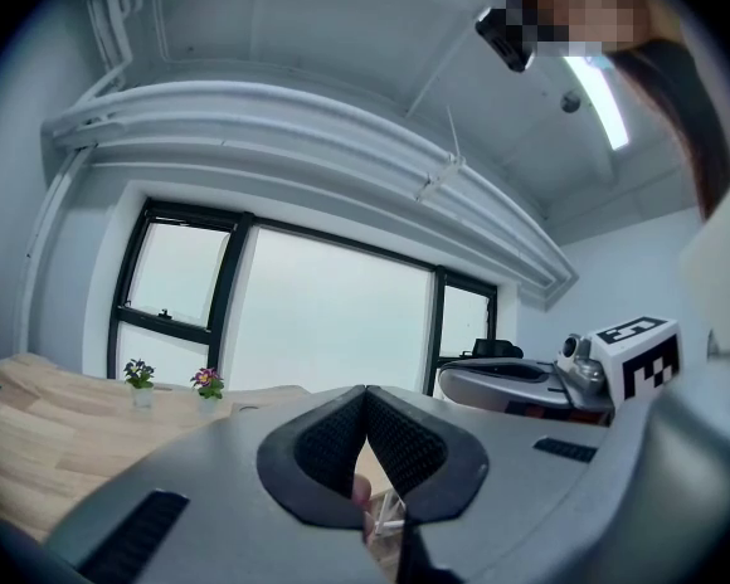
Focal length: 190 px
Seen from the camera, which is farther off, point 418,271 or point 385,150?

Point 418,271.

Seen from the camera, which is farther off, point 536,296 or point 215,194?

Point 536,296.

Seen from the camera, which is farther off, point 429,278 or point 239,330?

Point 429,278.

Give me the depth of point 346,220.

Around 118.0 centimetres.

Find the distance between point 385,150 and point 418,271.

Around 106.0 centimetres.

